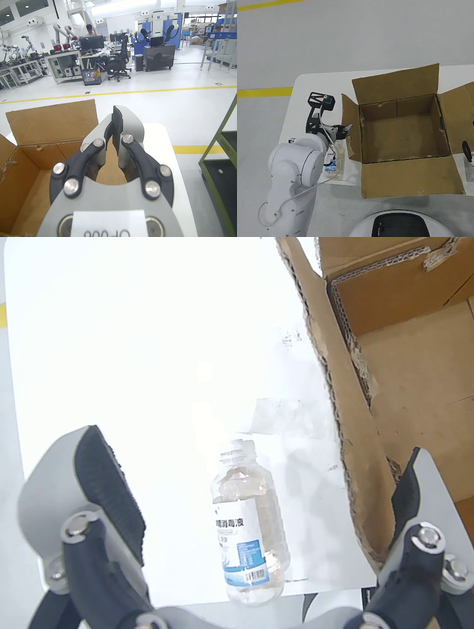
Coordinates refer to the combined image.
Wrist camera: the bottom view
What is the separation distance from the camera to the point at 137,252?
41.5 centimetres

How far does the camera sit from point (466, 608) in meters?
0.073

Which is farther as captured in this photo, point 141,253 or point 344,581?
point 141,253

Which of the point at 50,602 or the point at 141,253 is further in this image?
the point at 141,253

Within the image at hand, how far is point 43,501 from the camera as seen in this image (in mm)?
91

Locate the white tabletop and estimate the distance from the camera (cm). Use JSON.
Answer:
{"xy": [122, 320], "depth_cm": 41.8}

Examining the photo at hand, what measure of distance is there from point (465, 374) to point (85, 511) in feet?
1.292

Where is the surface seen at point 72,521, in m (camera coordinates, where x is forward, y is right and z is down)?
(0.087, -0.046, 0.025)

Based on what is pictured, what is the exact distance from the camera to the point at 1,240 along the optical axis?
122.7 cm

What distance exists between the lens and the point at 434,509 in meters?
0.091

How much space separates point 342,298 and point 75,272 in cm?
39.0

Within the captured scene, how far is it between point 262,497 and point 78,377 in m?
0.304

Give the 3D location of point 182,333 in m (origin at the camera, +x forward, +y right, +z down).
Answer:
(0.400, -0.072, -0.129)

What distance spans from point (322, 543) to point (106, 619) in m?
0.333

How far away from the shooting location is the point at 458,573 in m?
0.075

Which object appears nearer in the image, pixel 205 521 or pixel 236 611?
pixel 205 521

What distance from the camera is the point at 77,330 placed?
43.3 cm

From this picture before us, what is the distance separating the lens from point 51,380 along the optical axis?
17.29 inches

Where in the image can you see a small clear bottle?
(248,534)
